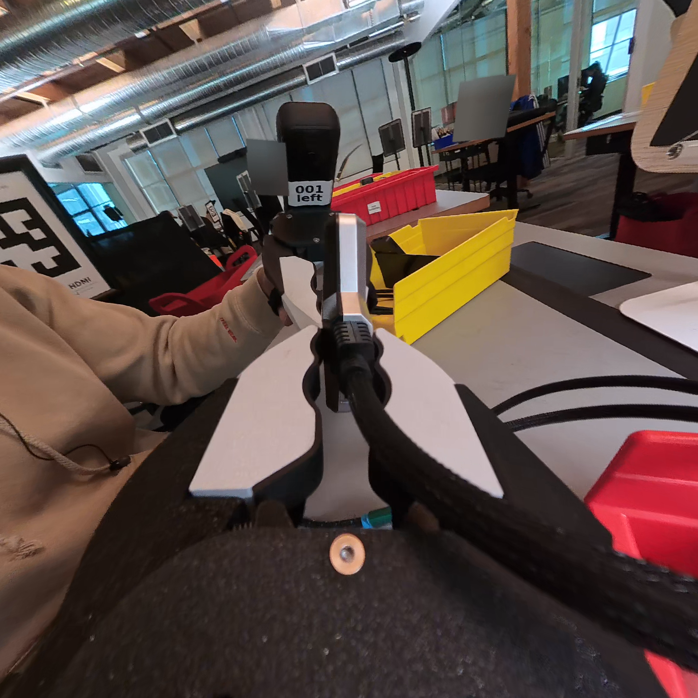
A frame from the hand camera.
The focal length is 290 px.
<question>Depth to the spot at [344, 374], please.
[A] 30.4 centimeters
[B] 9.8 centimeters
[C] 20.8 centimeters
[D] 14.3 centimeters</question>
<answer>B</answer>
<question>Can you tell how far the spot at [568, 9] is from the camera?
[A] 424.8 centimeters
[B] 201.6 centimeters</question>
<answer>A</answer>
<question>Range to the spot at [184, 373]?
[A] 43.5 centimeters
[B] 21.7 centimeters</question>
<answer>A</answer>
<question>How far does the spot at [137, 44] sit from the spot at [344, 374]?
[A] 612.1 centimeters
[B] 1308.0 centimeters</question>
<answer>A</answer>
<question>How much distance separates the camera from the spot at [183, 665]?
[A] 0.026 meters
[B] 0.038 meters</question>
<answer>B</answer>
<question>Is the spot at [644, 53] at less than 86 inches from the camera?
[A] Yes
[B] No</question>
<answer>B</answer>
